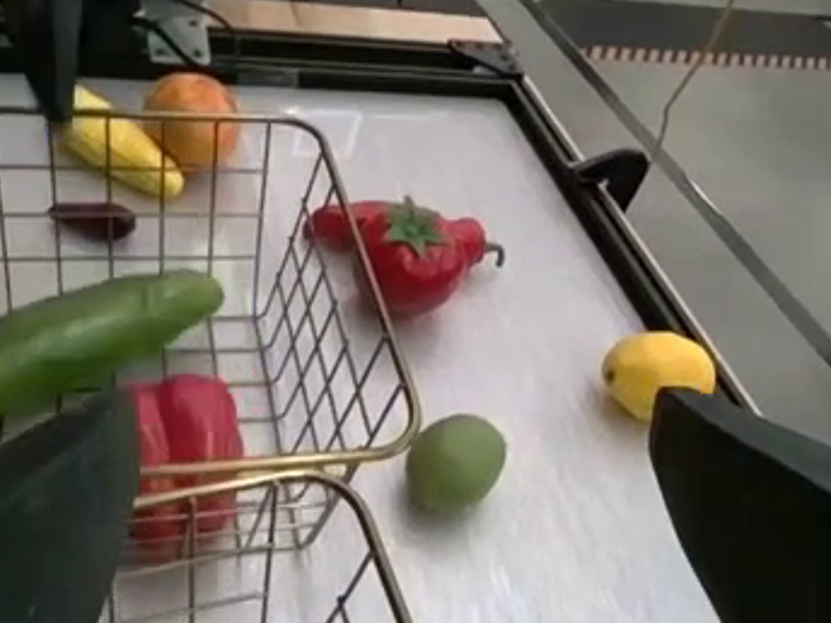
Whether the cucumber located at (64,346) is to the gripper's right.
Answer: No.
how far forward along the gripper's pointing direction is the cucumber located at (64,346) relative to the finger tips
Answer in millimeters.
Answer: 257 mm.
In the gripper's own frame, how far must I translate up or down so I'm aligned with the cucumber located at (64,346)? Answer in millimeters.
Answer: 105 mm down.
